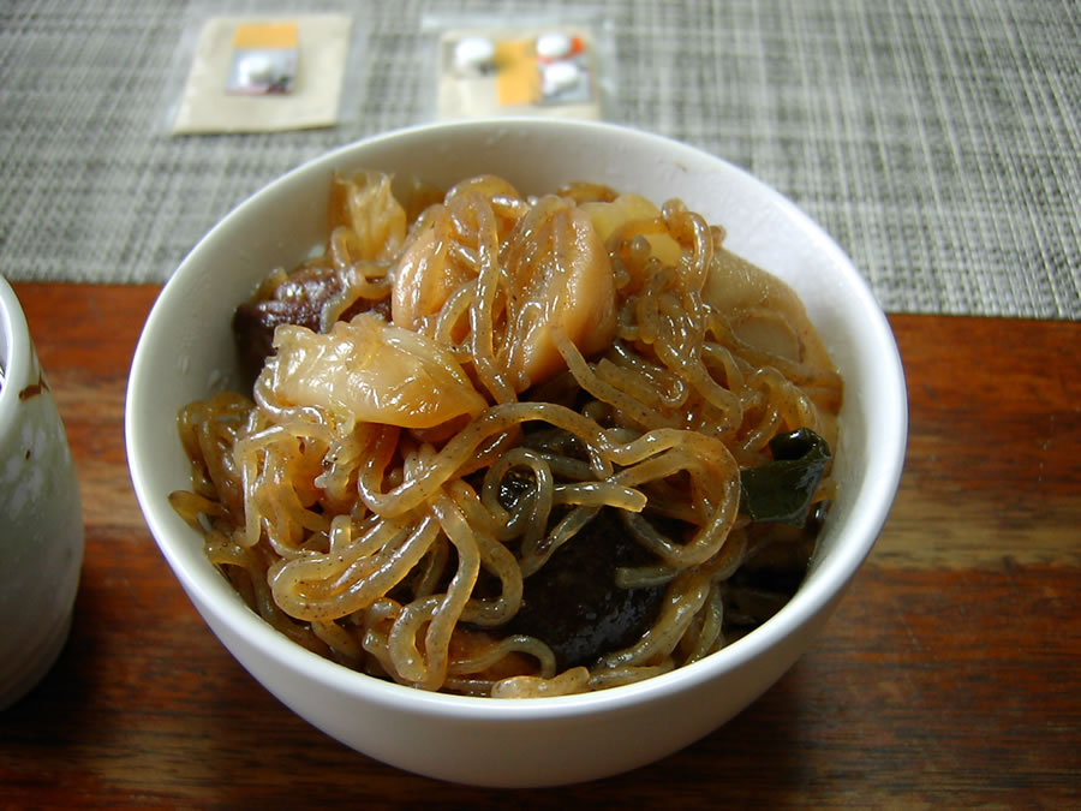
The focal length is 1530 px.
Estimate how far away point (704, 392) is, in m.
0.242
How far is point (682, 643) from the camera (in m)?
0.242
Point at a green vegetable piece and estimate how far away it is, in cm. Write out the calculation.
Pixel: (786, 478)
Edges: (753, 519), (818, 435)
Size in the image = √((818 − 753)² + (519 − 435)²) = 106 px
True size ≈ 1.7 cm
Distance from the camera = focal length × true size ÷ size in the image = 1530 × 1.7 ÷ 106 = 24.5 cm
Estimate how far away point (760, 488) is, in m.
0.241
